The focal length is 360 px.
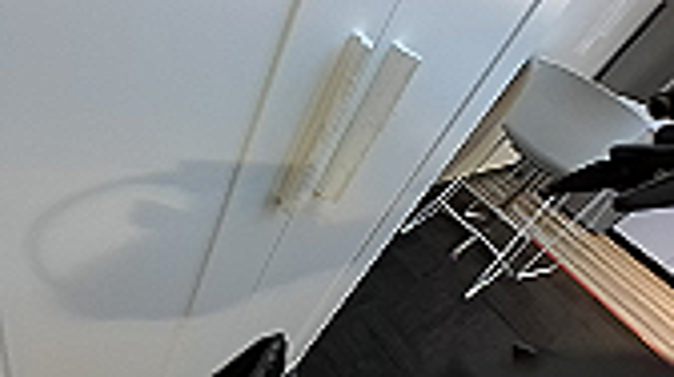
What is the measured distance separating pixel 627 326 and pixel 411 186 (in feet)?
8.069

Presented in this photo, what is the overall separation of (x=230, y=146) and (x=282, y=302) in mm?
463

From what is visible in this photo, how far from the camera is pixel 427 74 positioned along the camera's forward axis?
46.3 centimetres

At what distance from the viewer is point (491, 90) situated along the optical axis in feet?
1.971

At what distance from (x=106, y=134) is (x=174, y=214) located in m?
0.120

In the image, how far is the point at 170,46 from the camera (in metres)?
0.252

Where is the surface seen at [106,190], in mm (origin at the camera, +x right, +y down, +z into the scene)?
(-188, -7, 298)

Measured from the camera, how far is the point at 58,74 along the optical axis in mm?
221

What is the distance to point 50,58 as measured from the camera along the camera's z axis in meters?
0.213

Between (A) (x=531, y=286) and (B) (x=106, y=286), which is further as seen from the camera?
(A) (x=531, y=286)

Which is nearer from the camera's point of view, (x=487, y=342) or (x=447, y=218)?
(x=487, y=342)

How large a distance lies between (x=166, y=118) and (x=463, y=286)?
6.243 feet

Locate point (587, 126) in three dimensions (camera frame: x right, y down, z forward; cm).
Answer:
(99.9, -28.2, 139.8)

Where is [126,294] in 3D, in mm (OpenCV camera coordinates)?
(-234, 110, 407)

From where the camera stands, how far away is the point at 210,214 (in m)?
0.403

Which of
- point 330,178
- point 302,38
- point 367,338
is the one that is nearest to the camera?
point 302,38

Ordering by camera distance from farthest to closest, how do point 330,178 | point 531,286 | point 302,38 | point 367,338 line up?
point 531,286
point 367,338
point 330,178
point 302,38

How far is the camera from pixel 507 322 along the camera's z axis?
1.831m

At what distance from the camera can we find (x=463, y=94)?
21.88 inches

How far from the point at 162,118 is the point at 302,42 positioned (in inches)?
5.35

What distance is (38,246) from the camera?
29.2 centimetres

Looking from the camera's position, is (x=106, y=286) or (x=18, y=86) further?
(x=106, y=286)

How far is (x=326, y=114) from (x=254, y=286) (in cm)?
35.4
